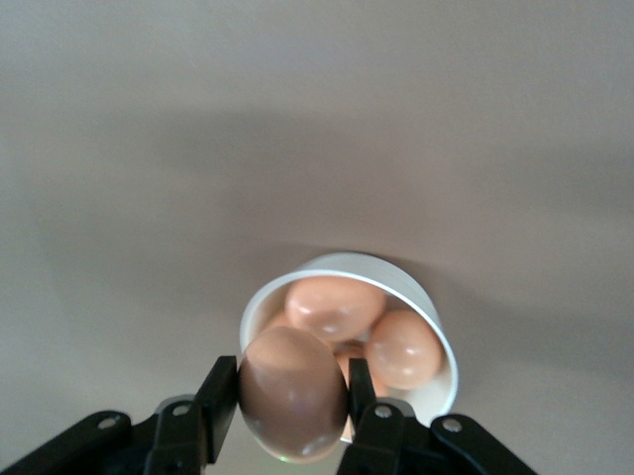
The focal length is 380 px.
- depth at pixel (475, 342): 227 millimeters
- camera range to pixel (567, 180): 178 millimeters
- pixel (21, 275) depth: 345 millimeters
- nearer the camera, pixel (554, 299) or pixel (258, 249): pixel (554, 299)
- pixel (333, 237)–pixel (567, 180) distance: 122 millimeters
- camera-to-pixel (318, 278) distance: 199 millimeters
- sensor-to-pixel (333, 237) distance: 229 millimeters
